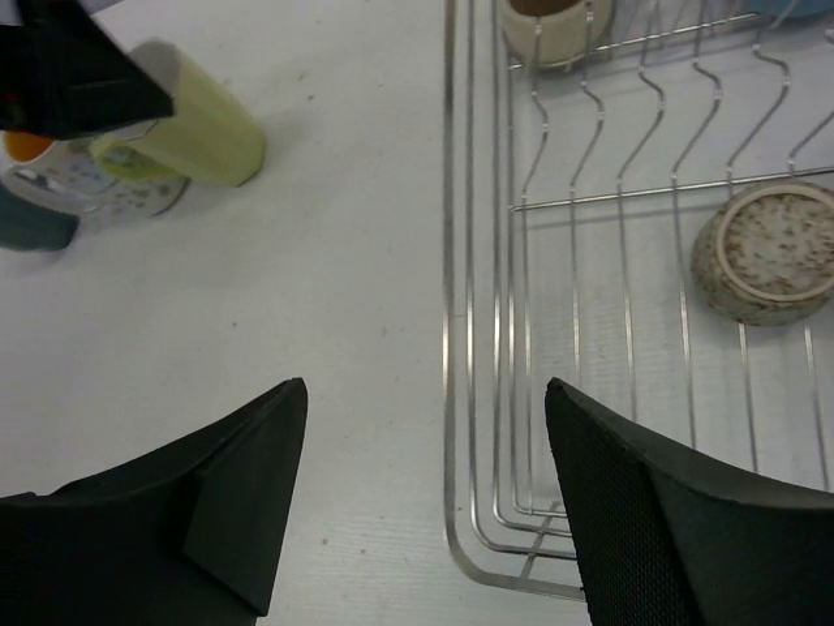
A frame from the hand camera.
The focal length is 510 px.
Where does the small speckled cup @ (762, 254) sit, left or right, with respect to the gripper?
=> Right.
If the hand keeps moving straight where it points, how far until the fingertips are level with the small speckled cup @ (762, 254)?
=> 10.1cm.
